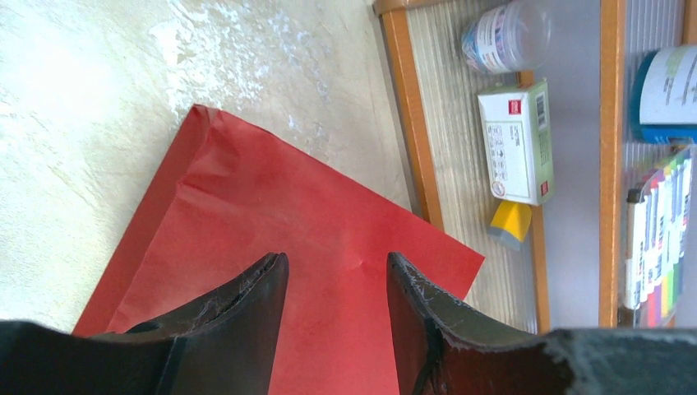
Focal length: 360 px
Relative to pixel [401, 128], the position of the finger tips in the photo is lower.
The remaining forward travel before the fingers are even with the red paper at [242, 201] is 3.7 cm.
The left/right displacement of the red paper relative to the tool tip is 4.8 cm to the left.
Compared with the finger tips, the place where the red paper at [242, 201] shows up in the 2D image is higher.
